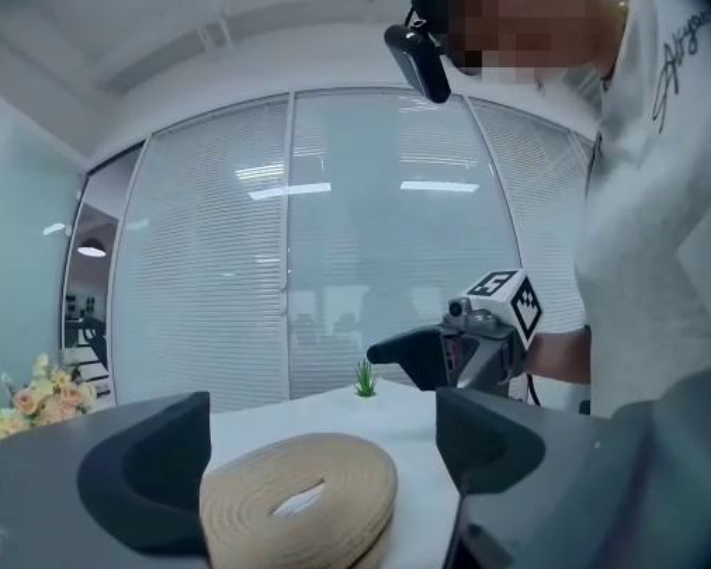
What's the camera depth reading for point <183, 410>? Roughly is fine. Reply in plain English.
2 inches from the camera.

What's the camera depth reading for point <183, 343>? Roughly is fine. Reply in plain English.
30 inches from the camera.

What's the camera depth reading for point <231, 114>? Roughly is fine. Reply in plain English.
39 inches from the camera.

What's the camera depth reading for point <322, 304>? Roughly is fine. Reply in plain English.
33 inches from the camera.

